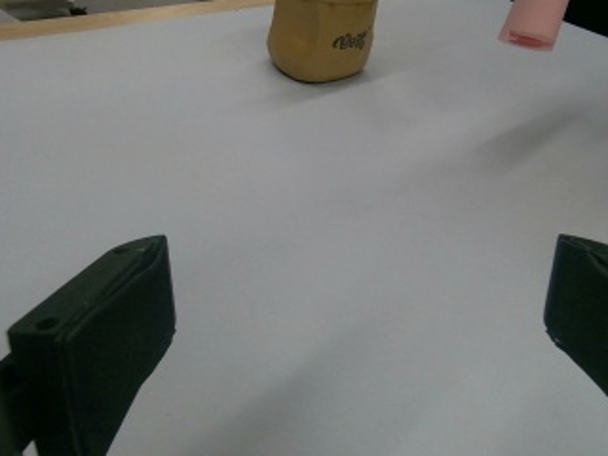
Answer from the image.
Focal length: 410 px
Need to know the nearer one: the brush handle seen at (531, 25) or the cup seen at (323, 38). Reply in plain English.
Should be the brush handle.
Need to know the nearer one: point (595, 299) or point (90, 251). Reply in plain English.
Should be point (595, 299).
Need to know the nearer one: point (396, 403) or point (418, 147). Reply in plain English.
Should be point (396, 403).
